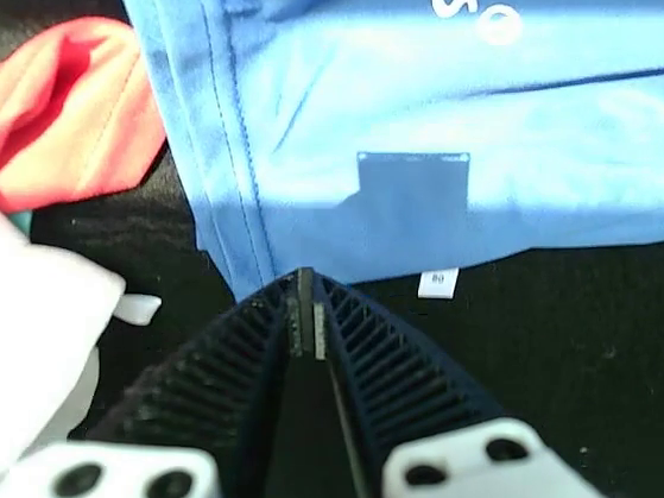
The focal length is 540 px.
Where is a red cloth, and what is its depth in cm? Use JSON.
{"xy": [76, 124], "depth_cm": 17.1}
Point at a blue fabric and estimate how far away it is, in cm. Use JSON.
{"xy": [390, 105], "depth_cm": 17.3}
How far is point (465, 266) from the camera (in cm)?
20.0
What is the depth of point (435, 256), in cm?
19.8
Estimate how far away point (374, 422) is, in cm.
8.5
